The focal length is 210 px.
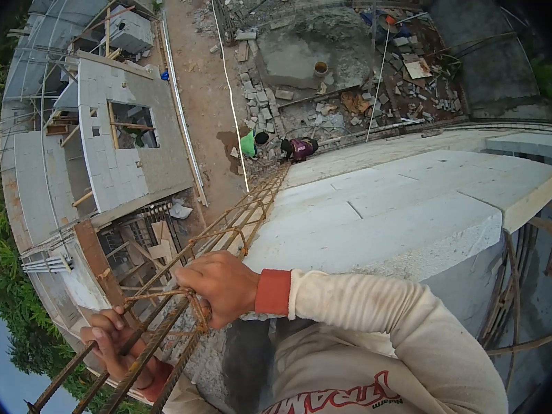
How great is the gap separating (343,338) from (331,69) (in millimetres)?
5811

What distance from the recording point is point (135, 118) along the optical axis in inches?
196.57

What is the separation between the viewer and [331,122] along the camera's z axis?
193.17 inches

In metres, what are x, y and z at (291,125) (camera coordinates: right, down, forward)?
(0.389, -2.031, 5.050)

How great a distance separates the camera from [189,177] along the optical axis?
5.211 metres

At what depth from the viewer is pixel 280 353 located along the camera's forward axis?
494 mm

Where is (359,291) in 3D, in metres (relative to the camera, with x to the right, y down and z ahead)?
(0.118, 0.117, 0.265)

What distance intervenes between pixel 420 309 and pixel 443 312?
0.114 feet

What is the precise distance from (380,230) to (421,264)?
122 mm

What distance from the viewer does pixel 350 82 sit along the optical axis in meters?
4.370

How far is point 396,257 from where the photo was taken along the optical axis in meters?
0.299

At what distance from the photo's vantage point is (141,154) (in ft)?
12.114

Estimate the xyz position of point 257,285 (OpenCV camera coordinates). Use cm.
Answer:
(-2.6, 11.1, 28.5)

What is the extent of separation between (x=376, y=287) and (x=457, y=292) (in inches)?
89.08

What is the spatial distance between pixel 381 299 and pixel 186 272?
26.4cm

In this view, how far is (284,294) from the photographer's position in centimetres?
27.4

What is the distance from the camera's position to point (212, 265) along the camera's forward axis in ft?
0.855
